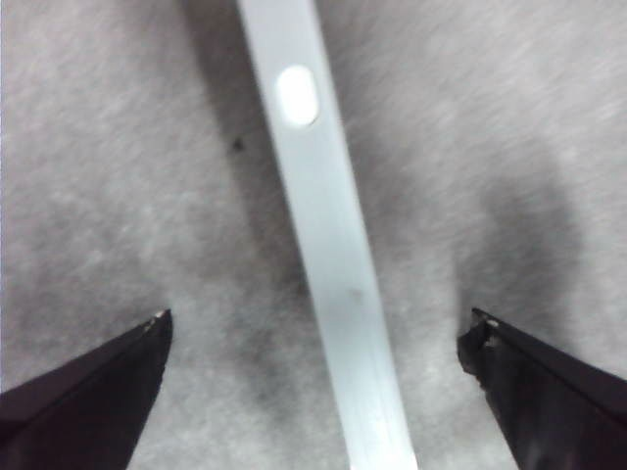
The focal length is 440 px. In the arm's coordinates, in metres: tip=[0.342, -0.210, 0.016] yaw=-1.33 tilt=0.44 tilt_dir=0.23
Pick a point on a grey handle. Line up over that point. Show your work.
Grey handle: at (327, 265)
Spot straight below the gripper: (320, 325)
Offset right in the picture ≈ 0.002 m
Offset up in the picture ≈ 0.018 m
Picture right, in the arm's axes = (cos(yaw), sin(yaw)) = (cos(-1.33), sin(-1.33)) = (0.238, -0.971)
Picture up, in the arm's axes = (-sin(yaw), cos(yaw)) = (0.971, 0.238)
Move = offset right · picture right + offset up · picture up = 0.002 · (0.238, -0.971) + 0.018 · (0.971, 0.238) = (0.018, 0.002) m
Goal = tip + move = (0.342, -0.210) + (0.018, 0.002) = (0.360, -0.208) m
Length of the move = √(0.018² + 0.002²) = 0.018 m
Lined up before the move (within 0.02 m)? 0.018 < 0.02, so yes
